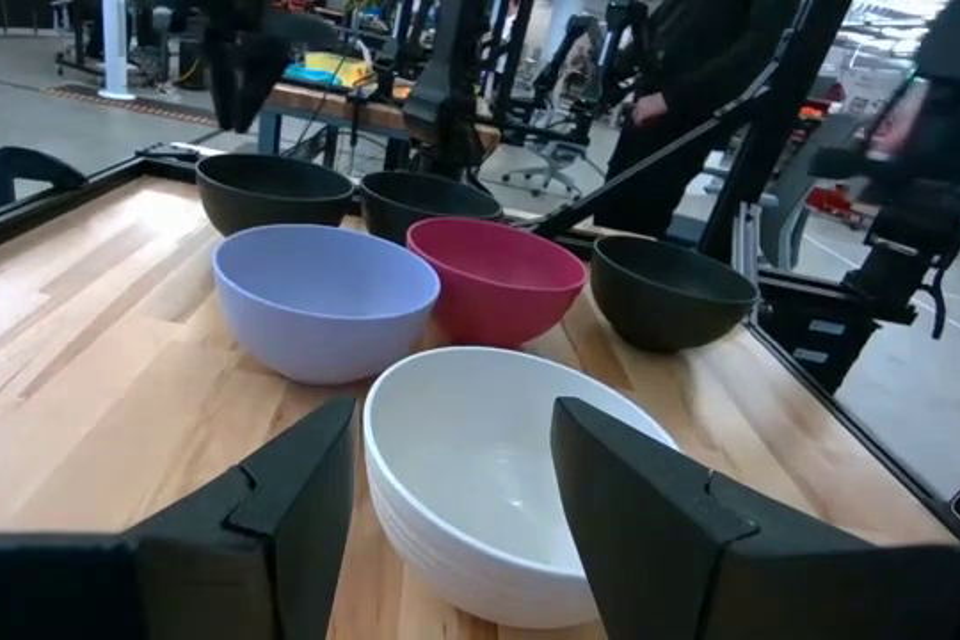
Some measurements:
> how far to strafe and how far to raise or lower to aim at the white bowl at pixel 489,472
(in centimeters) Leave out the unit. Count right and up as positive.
(3.3, -13.3)
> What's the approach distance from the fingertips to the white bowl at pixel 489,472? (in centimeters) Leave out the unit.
18.0
